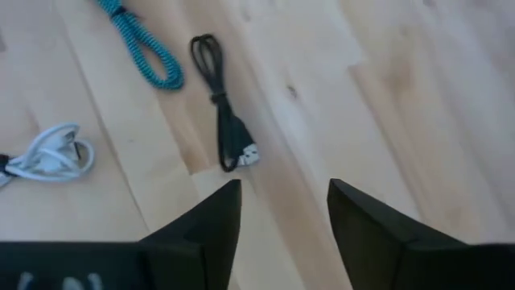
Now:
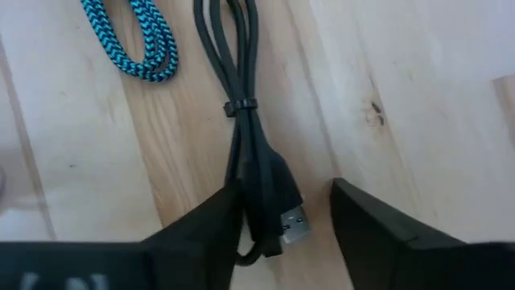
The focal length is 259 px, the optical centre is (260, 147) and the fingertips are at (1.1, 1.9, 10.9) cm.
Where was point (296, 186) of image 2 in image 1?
[250, 134]
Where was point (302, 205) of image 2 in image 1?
[255, 145]
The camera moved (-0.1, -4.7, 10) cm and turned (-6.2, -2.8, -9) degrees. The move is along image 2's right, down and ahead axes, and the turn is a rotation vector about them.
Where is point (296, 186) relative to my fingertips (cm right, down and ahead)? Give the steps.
In image 1: (250, 134)
Lens distortion: small
With the camera's turn undone = (250, 134) rotated by (6.2, 2.8, 9) degrees = (267, 105)
Parallax in y = 105 - 186 = -81 px
Pixels from centre = 105 - 147 = -42 px
Depth = (focal length * move down - pixels from centre * move ahead) / parallax = (259 * (-4.7) - (-42) * 10) / (-81) = (-1217.3 - (-420)) / (-81) = -797.3 / (-81) = 9.8 cm
Right of the camera = (x - centre x) * depth / focal length = (296 - 260) * 9.8 / 259 = 1.4 cm
Down from the camera = (y - centre y) * depth / focal length = (186 - 147) * 9.8 / 259 = 1.5 cm
From the fingertips = (right, down, depth) - fingertips = (1.4, 1.5, 9.8) - (1.1, 1.9, 10.9) = (0.3, -0.4, -1.1) cm
Between the fingers? yes
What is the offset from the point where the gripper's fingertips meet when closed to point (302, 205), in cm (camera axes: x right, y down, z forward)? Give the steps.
In image 1: (255, 145)
Lens distortion: small
With the camera's turn undone = (255, 145) rotated by (6.2, 2.8, 9) degrees = (270, 117)
Parallax in y = 117 - 205 = -88 px
Pixels from centre = 117 - 147 = -30 px
Depth = (focal length * move down - pixels from centre * move ahead) / parallax = (259 * (-4.7) - (-30) * 10) / (-88) = (-1217.3 - (-300)) / (-88) = -917.3 / (-88) = 10.4 cm
Right of the camera = (x - centre x) * depth / focal length = (302 - 260) * 10.4 / 259 = 1.7 cm
Down from the camera = (y - centre y) * depth / focal length = (205 - 147) * 10.4 / 259 = 2.3 cm
From the fingertips = (right, down, depth) - fingertips = (1.7, 2.3, 10.4) - (1.1, 1.9, 10.9) = (0.6, 0.4, -0.5) cm
Between the fingers? yes
